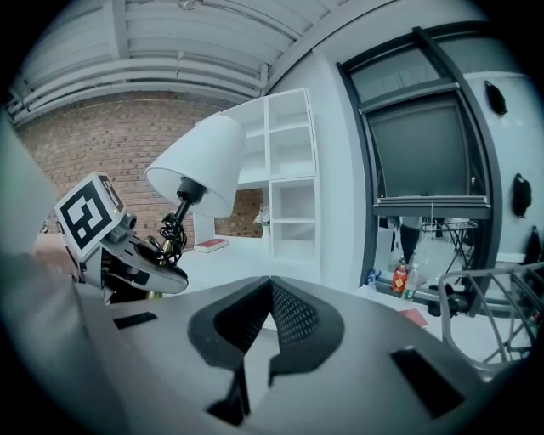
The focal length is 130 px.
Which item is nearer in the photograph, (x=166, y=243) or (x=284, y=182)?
(x=166, y=243)

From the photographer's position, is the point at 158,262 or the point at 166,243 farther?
the point at 166,243

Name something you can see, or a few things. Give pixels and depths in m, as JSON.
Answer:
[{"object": "lamp", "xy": [199, 156], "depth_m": 0.145}]

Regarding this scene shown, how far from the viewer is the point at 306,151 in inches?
35.07

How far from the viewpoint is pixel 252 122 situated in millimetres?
991

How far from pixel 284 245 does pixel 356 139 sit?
0.98 meters

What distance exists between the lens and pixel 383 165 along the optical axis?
2.448 feet

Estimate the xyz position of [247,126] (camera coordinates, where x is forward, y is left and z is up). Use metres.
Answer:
(1.004, 0.229, 0.803)

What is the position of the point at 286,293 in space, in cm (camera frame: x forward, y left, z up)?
(8.4, -0.9, -5.6)

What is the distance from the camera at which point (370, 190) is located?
0.81m

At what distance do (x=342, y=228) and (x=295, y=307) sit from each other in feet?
2.71

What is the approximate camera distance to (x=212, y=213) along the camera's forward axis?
0.25 metres

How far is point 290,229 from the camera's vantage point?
3.679 feet

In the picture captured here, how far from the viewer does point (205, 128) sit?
0.17 metres

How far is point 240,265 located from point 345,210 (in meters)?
0.73

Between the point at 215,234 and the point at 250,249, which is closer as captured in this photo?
the point at 250,249

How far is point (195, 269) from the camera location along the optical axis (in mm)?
631

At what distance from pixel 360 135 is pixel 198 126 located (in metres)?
1.13
